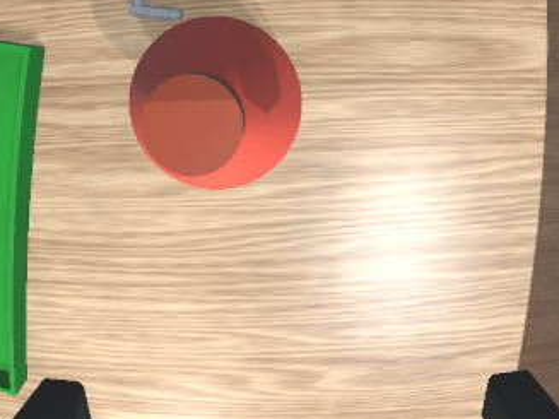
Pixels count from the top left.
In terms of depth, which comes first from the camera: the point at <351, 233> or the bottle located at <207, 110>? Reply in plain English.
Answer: Between the bottle located at <207, 110> and the point at <351, 233>, the nearer to the camera turns out to be the bottle located at <207, 110>.
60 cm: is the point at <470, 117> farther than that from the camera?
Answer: no
